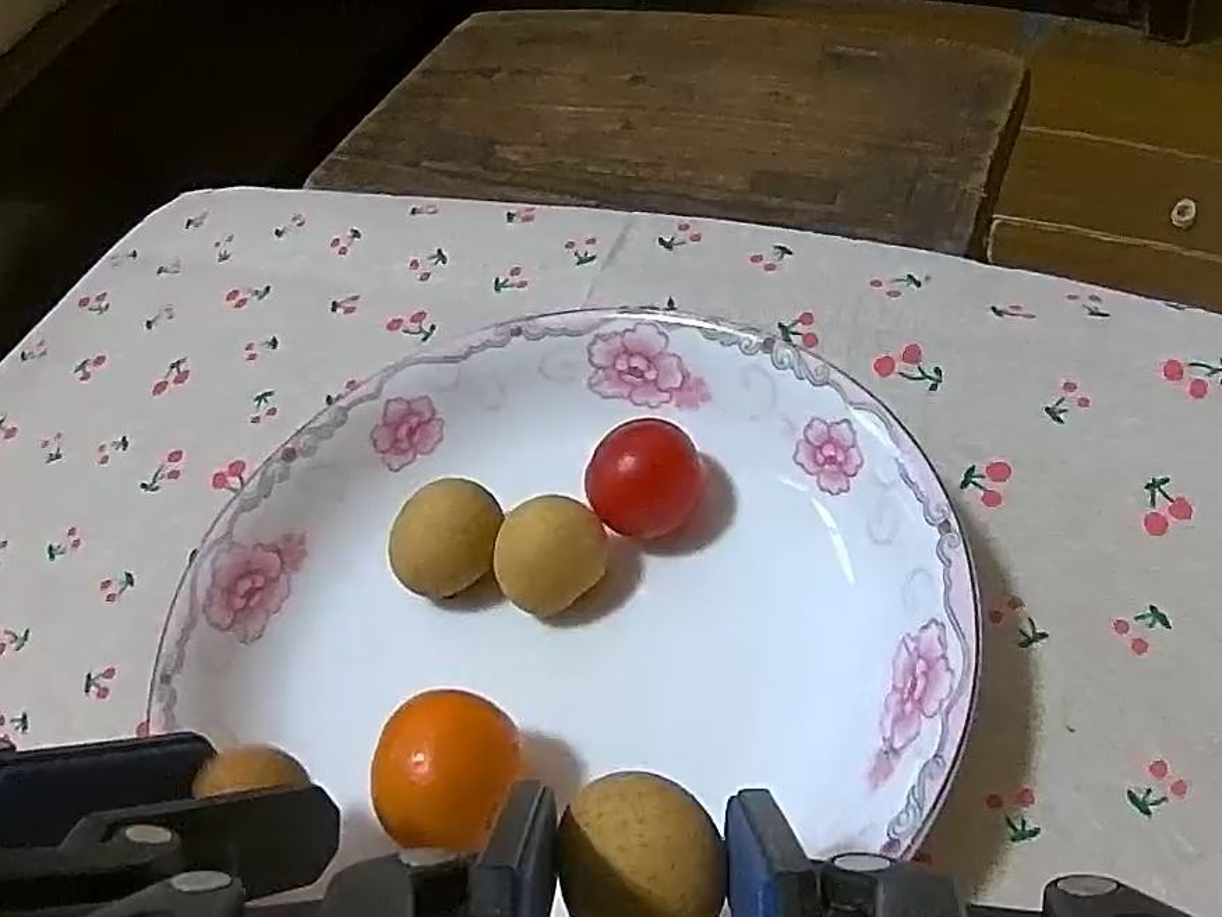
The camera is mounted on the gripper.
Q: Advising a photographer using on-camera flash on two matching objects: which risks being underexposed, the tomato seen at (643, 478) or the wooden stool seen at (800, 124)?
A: the wooden stool
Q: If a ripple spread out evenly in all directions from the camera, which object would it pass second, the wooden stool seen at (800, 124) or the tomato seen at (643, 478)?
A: the wooden stool
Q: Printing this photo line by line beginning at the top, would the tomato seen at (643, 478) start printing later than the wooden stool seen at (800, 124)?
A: yes
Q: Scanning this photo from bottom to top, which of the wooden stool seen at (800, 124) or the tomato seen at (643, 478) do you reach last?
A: the wooden stool
